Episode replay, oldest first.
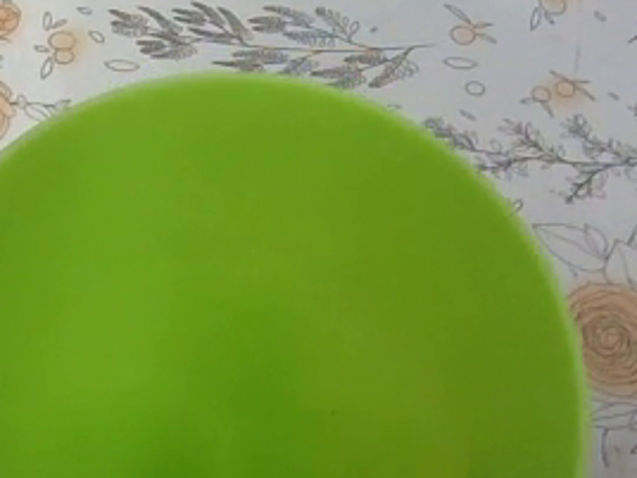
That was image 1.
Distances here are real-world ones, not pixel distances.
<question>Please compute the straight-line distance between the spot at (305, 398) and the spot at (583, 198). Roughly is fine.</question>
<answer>Approx. 8in</answer>
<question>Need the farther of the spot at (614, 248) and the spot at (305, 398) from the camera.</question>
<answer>The spot at (614, 248)</answer>
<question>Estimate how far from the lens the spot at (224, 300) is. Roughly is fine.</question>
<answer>Approx. 6in</answer>
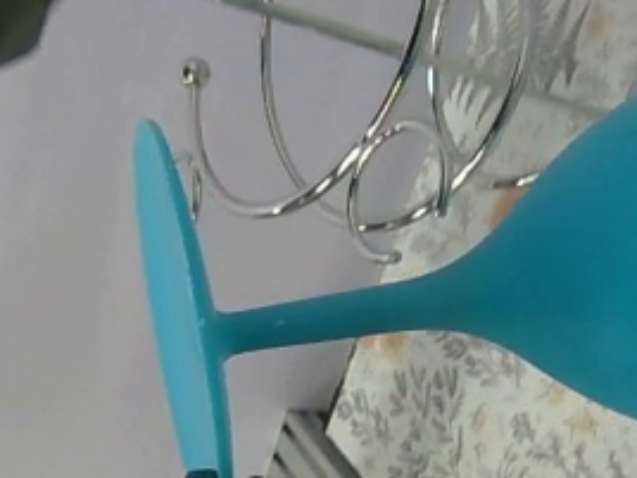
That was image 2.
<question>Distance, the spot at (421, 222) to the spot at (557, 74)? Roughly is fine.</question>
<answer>Approx. 6in</answer>
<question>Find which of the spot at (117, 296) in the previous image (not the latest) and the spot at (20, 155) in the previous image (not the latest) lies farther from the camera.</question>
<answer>The spot at (117, 296) in the previous image (not the latest)</answer>
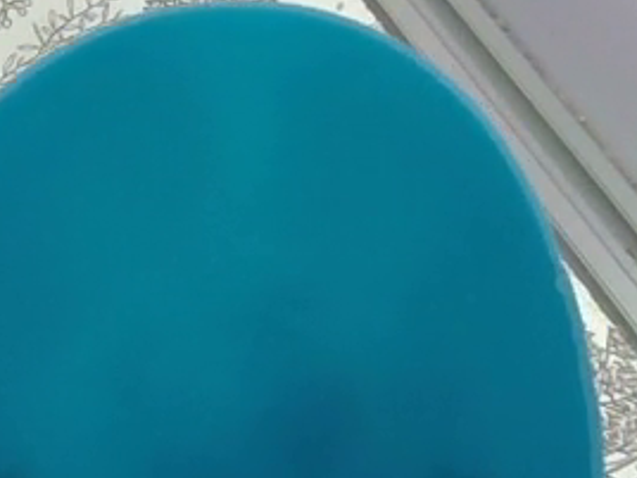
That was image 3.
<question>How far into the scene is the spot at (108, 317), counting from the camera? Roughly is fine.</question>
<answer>Approx. 4in</answer>
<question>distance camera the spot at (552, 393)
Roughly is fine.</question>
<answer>Approx. 4in</answer>
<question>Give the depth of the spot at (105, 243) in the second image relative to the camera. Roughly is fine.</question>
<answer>Approx. 28in</answer>
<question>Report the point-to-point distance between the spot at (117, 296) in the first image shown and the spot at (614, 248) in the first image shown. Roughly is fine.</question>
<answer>Approx. 9in</answer>
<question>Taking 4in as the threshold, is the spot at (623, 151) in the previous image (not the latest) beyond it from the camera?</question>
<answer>Yes</answer>
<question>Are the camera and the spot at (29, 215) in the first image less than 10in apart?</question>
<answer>Yes</answer>
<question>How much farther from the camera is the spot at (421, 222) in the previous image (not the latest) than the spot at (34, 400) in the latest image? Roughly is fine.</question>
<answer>24in</answer>
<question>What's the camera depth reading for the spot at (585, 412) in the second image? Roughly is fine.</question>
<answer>Approx. 21in</answer>
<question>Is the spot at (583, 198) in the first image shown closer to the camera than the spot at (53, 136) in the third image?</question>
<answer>No</answer>
